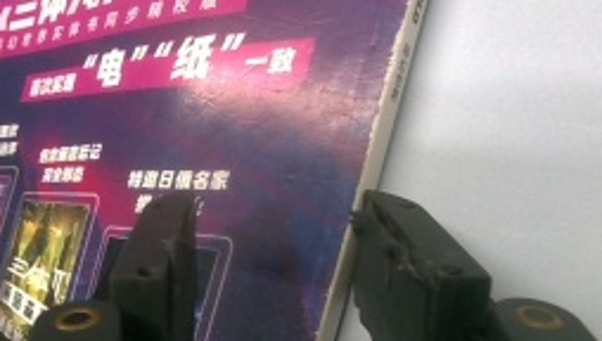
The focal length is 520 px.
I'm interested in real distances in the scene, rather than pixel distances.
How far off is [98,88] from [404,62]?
94 millimetres

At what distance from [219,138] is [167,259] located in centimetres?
5.9

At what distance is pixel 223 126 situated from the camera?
0.426ft

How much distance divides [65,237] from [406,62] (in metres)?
0.109

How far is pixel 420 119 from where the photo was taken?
0.369ft

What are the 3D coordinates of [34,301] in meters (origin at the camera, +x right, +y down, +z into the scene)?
(-0.083, 0.041, 0.150)

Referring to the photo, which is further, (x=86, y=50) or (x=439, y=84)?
(x=86, y=50)

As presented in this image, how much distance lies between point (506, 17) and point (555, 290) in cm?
5.3

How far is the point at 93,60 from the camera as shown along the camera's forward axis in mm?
159

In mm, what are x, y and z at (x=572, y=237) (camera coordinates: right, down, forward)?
(46, 12, 95)

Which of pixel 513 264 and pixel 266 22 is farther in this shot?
pixel 266 22

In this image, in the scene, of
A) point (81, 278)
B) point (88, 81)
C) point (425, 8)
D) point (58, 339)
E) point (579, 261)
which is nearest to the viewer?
point (58, 339)

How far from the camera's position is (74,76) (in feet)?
0.532

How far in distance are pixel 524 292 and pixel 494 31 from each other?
0.051 meters

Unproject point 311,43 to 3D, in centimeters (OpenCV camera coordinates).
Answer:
(0.2, -2.9, 12.2)

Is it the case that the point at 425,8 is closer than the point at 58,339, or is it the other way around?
the point at 58,339

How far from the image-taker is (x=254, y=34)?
131 millimetres

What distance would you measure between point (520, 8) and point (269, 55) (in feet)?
0.177

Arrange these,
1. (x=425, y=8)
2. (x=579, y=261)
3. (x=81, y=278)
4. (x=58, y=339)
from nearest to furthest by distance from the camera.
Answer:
1. (x=58, y=339)
2. (x=579, y=261)
3. (x=425, y=8)
4. (x=81, y=278)

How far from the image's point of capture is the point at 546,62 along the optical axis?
0.103m

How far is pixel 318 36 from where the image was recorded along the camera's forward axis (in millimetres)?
121

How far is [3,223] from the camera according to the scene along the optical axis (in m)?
0.166

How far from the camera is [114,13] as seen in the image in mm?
158
